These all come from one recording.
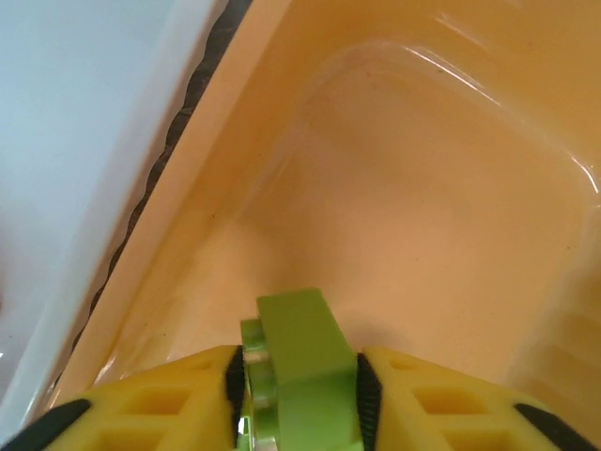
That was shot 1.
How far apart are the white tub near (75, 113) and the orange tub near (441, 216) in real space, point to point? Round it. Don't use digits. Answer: Five inches
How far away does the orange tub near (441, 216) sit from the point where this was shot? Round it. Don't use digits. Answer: Five inches
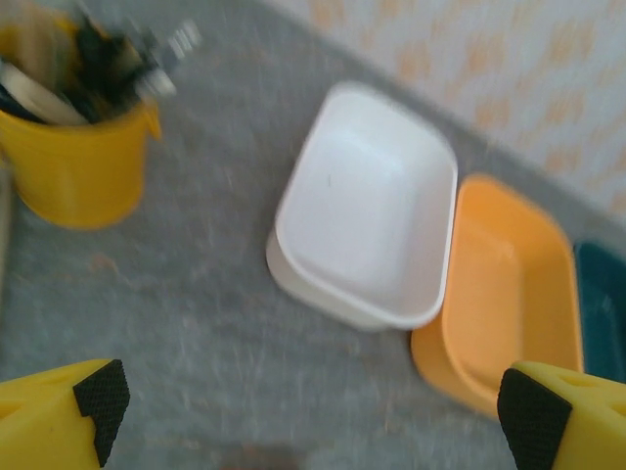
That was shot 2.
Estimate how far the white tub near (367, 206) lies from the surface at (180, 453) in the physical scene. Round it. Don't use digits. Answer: Twelve inches
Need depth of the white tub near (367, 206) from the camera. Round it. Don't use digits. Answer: Seventeen inches
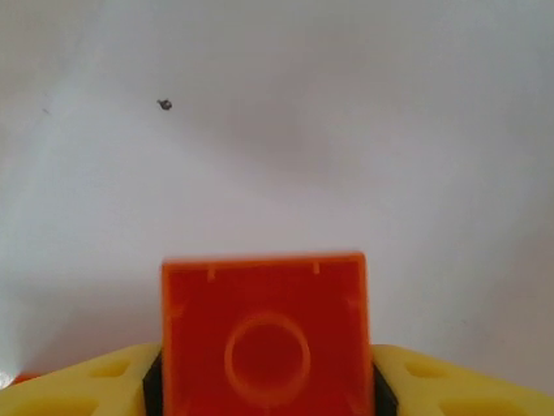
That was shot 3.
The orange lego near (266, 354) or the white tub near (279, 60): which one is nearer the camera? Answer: The orange lego
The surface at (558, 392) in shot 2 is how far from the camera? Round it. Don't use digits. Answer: Three inches
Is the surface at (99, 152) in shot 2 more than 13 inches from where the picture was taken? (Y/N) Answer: N
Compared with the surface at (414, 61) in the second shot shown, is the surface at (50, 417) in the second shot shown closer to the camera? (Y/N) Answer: Y
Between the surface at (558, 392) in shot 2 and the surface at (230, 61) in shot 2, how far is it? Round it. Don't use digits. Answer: Eighteen inches
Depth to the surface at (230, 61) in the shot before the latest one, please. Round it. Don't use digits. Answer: Eighteen inches
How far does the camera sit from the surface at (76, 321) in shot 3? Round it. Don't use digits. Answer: Six inches
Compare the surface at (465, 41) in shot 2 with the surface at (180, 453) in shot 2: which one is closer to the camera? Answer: The surface at (180, 453) in shot 2
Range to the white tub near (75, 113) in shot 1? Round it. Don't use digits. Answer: Five inches
